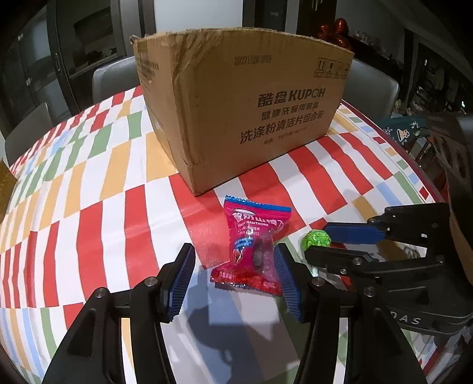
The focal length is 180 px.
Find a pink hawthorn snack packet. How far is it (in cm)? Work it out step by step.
Pixel: (253, 223)
Edges: (245, 287), (261, 203)
Span in the image = sqrt((261 - 245)^2 + (287 - 203)^2) = 86 px
Physical span: about 6.6 cm
Distance from the camera = focal length * physical span / span in the image = 180 * 6.6 / 86 = 13.8 cm
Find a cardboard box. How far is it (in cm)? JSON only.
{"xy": [232, 99], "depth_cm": 11.7}
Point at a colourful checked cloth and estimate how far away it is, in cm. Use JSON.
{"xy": [100, 209], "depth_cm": 17.3}
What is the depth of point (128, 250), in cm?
14.8
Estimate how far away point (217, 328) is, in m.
0.12
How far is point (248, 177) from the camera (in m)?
0.20
